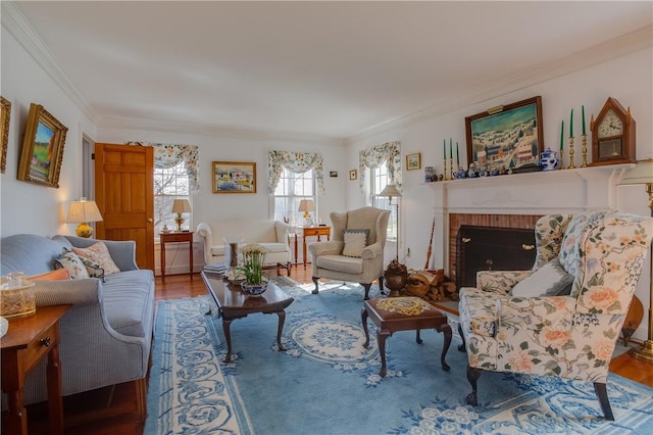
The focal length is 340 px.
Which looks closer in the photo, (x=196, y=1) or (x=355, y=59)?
(x=196, y=1)

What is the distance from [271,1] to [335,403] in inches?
97.9

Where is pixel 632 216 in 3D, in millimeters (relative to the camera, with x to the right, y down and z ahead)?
(1578, -3, 1780)

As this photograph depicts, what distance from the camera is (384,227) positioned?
171 inches

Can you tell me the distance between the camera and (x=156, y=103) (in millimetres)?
4430

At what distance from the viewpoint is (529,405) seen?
190cm

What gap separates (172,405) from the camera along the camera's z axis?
190 cm

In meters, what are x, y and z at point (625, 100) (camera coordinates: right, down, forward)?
(2.44, -0.95, 2.81)

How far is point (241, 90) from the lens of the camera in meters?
3.94

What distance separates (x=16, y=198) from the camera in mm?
2518

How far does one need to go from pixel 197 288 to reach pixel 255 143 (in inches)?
109

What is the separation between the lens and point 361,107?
4.68 metres

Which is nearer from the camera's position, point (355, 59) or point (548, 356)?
point (548, 356)

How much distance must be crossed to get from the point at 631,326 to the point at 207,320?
3565 mm

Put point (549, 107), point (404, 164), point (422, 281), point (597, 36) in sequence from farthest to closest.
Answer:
point (404, 164) > point (422, 281) > point (549, 107) > point (597, 36)

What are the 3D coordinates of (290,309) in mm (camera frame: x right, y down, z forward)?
(-377, 961, 3588)

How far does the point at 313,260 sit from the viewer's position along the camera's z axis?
437cm

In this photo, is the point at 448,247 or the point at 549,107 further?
the point at 448,247

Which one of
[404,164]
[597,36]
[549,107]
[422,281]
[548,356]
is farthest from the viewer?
[404,164]

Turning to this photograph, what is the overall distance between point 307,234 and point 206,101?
274cm

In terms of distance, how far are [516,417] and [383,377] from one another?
0.75 metres

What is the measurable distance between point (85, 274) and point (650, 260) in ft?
14.0

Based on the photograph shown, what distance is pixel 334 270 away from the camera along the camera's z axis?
4164 millimetres
